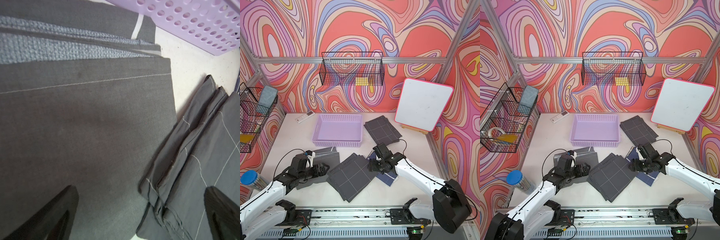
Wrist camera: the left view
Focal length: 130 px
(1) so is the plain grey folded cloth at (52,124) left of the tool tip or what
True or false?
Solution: true
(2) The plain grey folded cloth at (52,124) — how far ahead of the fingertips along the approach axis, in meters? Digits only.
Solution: 0.039
